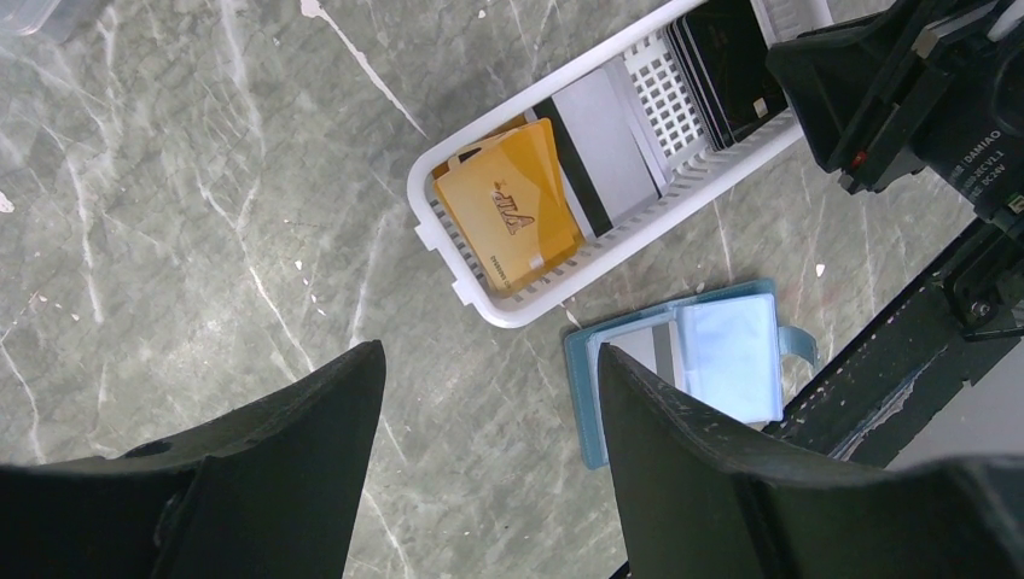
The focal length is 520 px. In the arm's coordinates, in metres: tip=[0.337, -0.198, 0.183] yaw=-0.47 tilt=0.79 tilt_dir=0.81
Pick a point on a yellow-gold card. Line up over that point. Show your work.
Yellow-gold card: pixel (513, 221)
Spot straight below the gripper: (421, 282)
Offset right in the picture ≈ 0.048 m
Offset up in the picture ≈ 0.037 m
Picture right, in the arm's axes = (cos(yaw), sin(yaw)) = (cos(-0.47), sin(-0.47)) = (0.892, -0.453)
Picture up, in the arm's axes = (-sin(yaw), cos(yaw)) = (0.453, 0.892)
Move = offset right * picture right + offset up * picture up = 0.048 * (0.892, -0.453) + 0.037 * (0.453, 0.892) = (0.060, 0.011) m
Target = tip + move = (0.337, -0.198) + (0.060, 0.011) = (0.397, -0.187) m
Distance to move = sqrt(0.060^2 + 0.011^2) = 0.061 m
Lined up before moving (within 0.02 m)? 0.061 >= 0.02, so no
